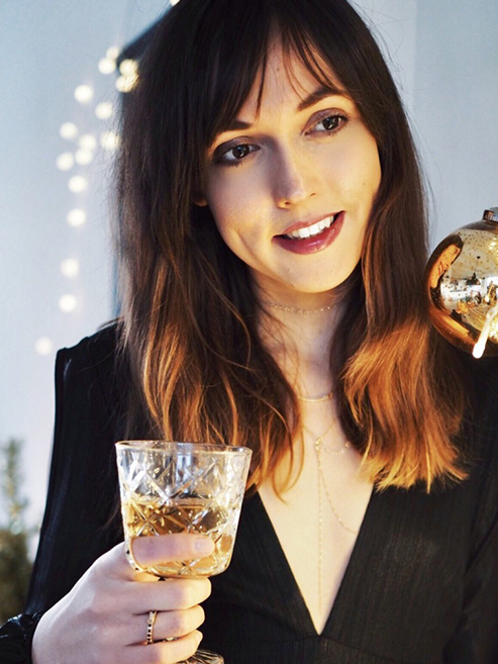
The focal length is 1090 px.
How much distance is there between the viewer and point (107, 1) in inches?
106

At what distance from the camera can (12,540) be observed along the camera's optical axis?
87.8 inches

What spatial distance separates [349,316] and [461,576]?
0.32 meters

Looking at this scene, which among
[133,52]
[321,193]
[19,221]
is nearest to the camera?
[321,193]

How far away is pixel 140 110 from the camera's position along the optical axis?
1.23m

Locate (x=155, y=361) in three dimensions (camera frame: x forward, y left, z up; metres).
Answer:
(1.24, 0.11, -0.03)

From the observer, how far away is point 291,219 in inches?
43.1

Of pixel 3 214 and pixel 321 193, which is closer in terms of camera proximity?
pixel 321 193

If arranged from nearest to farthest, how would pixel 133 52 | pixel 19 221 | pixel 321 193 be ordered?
pixel 321 193 < pixel 133 52 < pixel 19 221

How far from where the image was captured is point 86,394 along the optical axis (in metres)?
1.30

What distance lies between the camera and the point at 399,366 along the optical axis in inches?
47.6

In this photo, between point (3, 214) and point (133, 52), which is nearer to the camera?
point (133, 52)

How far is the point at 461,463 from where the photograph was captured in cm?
120

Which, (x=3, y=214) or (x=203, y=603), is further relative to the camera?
(x=3, y=214)

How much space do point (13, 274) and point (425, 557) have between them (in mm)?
2614

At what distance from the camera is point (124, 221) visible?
1320mm

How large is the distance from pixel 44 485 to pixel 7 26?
170 cm

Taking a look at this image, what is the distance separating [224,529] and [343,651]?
0.34 m

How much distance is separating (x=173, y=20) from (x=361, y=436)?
0.50 m

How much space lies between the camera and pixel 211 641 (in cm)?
116

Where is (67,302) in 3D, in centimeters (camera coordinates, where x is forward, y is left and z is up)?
(293, 49, 8)

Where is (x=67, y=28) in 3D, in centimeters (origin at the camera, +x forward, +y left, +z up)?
(301, 50, 83)

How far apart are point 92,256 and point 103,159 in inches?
11.7
